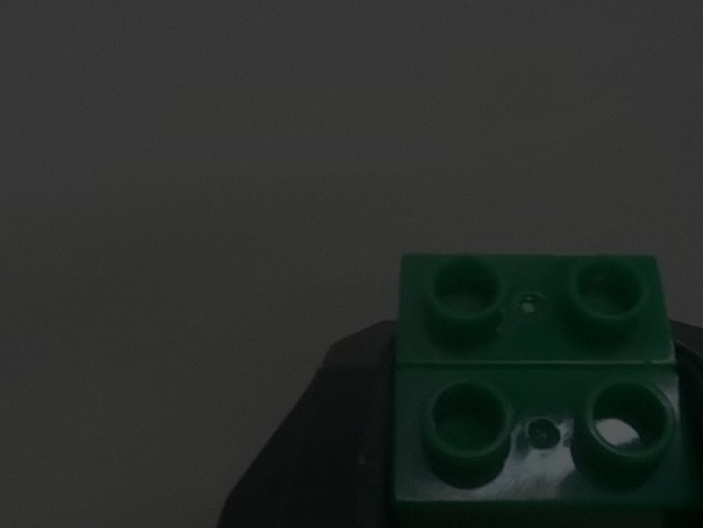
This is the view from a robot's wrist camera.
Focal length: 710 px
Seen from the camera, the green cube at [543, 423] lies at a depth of 71 millimetres.
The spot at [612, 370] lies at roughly 74 millimetres from the camera.
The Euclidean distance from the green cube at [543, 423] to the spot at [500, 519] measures 11 millimetres.
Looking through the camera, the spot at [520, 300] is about 80 millimetres away.
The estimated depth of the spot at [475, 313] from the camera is 76 millimetres.
